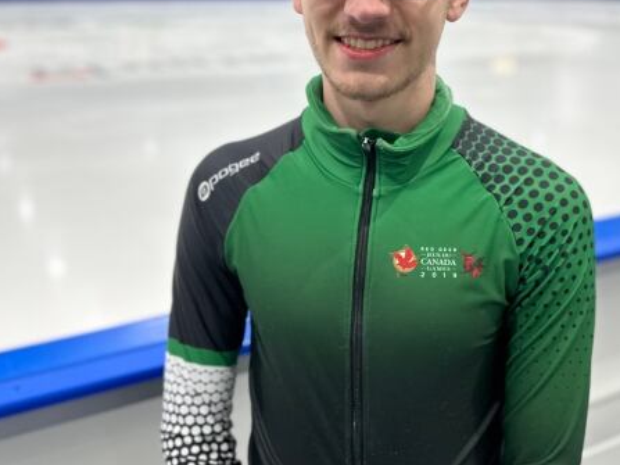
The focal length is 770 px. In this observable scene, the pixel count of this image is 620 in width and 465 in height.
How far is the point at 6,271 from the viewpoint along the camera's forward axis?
103 inches

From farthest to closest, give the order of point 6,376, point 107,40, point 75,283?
1. point 107,40
2. point 75,283
3. point 6,376

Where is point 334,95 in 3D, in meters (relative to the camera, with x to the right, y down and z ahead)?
(0.03, -0.17, 0.96)

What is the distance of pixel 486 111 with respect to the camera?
525 centimetres

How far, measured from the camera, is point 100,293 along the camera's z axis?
2450mm

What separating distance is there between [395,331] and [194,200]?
313 mm

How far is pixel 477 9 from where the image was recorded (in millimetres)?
16532

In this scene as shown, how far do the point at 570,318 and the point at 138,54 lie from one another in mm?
8137

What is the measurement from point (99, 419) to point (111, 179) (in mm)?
2496

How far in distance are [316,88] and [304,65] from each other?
6.98 m

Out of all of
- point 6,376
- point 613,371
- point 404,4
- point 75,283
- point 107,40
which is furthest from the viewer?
point 107,40

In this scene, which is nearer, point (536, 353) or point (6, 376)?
point (536, 353)

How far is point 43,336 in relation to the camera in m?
2.19

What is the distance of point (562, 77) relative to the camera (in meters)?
6.93

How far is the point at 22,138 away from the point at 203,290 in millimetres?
3862

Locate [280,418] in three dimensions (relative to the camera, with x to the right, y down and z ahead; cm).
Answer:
(-4, 24, 104)

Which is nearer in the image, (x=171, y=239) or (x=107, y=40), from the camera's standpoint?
(x=171, y=239)

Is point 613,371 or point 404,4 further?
point 613,371

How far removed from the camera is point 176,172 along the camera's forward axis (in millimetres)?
3829

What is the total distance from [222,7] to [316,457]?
51.4 feet

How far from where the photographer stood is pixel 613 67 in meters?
7.64

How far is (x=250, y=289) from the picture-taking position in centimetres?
99

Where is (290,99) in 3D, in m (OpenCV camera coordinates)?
(-0.15, -1.03, 5.92)
